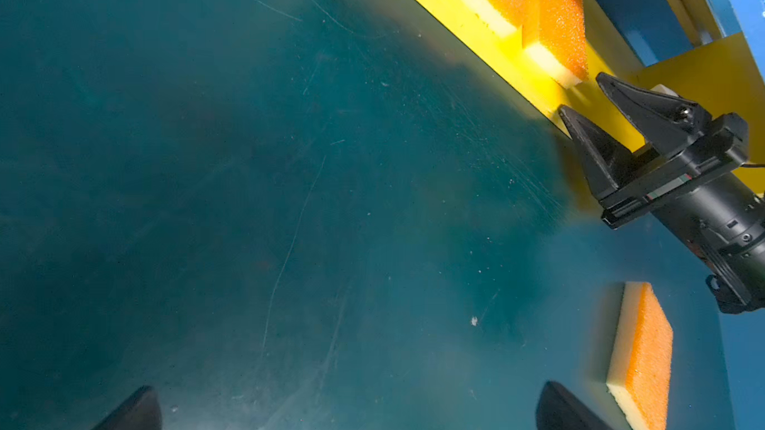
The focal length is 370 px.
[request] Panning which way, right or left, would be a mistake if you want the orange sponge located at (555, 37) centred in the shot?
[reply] Left
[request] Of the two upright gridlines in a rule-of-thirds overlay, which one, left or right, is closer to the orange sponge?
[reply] Right
